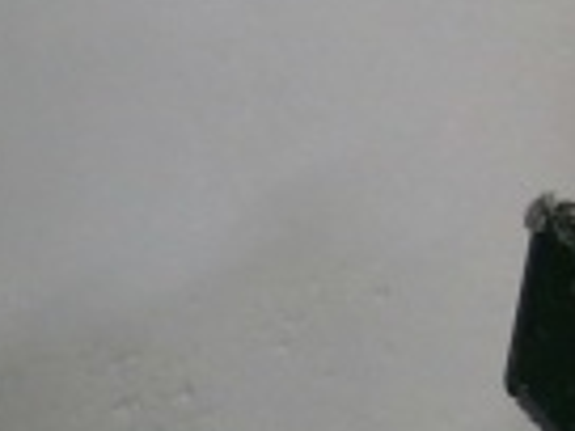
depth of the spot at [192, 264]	5.7 inches.
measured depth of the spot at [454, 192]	6.5 inches.
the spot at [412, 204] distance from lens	6.4 inches.
